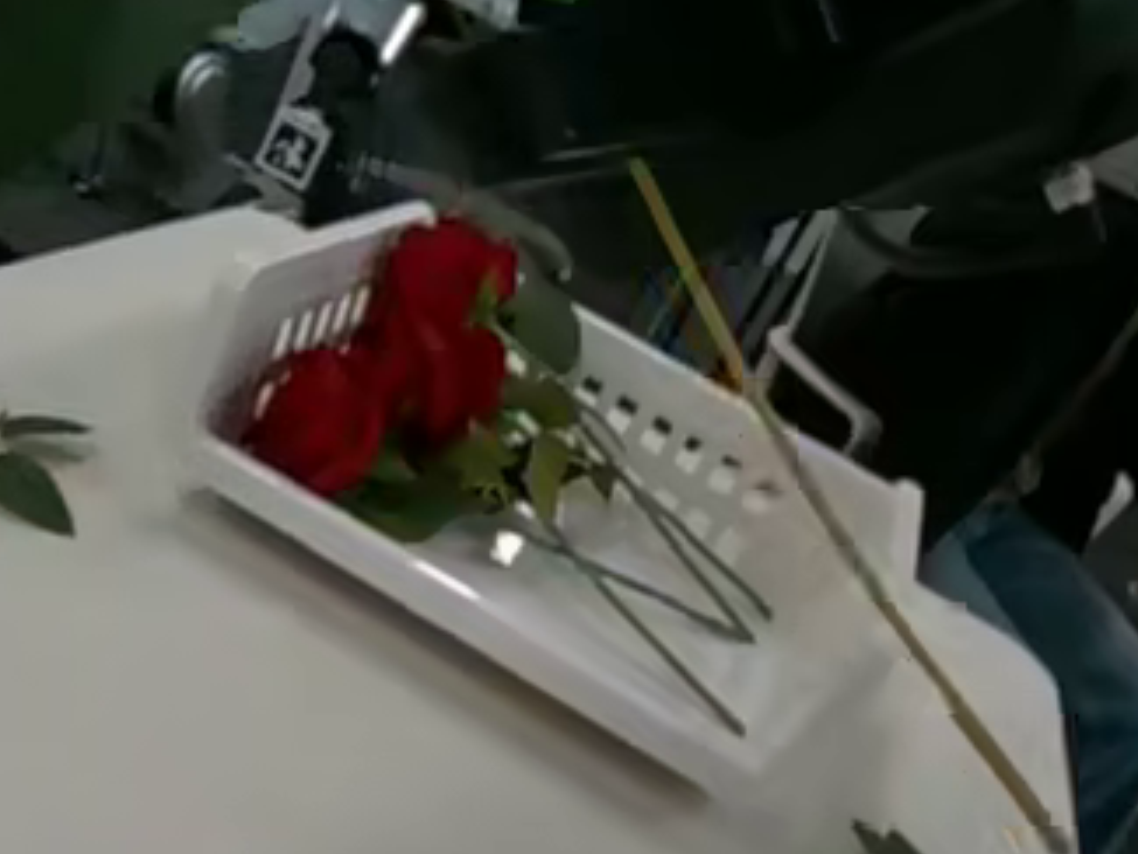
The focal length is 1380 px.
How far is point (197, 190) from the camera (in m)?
2.30
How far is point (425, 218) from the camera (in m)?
0.83
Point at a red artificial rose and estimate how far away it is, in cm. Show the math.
Pixel: (323, 418)
Endpoints: (276, 388), (380, 446)
Span in the image = √((380 - 276)² + (446 - 388)²) = 119 px
Real span ≈ 6.2 cm
Distance = focal length · real span / span in the image = 1380 · 6.2 / 119 = 71.9 cm
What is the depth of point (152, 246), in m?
0.95
